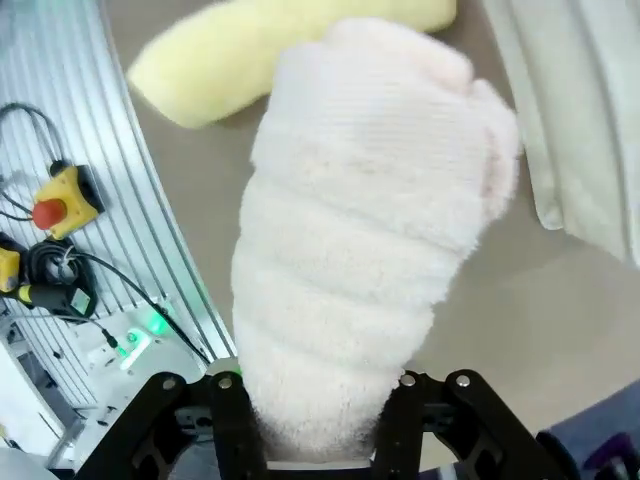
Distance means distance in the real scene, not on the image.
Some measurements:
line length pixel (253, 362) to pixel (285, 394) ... 1.3 cm.
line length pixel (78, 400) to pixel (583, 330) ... 88.2 cm.
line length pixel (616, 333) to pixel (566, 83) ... 33.8 cm.
